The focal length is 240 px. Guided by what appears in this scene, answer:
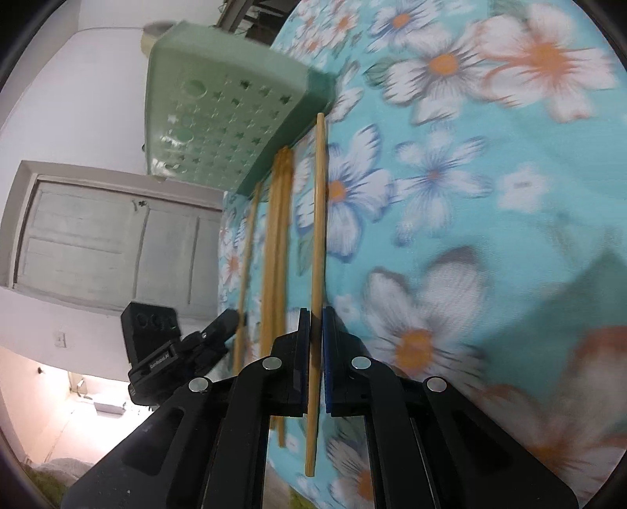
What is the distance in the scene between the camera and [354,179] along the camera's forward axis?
108 mm

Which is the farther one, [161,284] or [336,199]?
[161,284]

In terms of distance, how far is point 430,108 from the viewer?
7.2cm

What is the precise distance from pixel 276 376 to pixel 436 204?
8.2 cm

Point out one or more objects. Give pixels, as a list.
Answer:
- pale door [109,239]

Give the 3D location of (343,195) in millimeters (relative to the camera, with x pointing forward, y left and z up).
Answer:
(113, -11, 30)

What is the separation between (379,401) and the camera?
0.062m

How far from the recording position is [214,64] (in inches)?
4.48

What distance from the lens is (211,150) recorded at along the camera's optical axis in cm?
20.7

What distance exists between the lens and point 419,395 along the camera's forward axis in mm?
66

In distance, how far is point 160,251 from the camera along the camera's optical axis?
142.1 centimetres

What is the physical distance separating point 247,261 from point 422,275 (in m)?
0.178

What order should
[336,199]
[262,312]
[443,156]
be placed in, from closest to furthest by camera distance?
[443,156] < [336,199] < [262,312]

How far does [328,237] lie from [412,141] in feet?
0.203

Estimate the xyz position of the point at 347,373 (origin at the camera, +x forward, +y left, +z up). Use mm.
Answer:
(79, -10, -42)

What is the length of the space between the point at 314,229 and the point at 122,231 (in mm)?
1797

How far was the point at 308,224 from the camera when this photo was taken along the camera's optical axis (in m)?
0.139
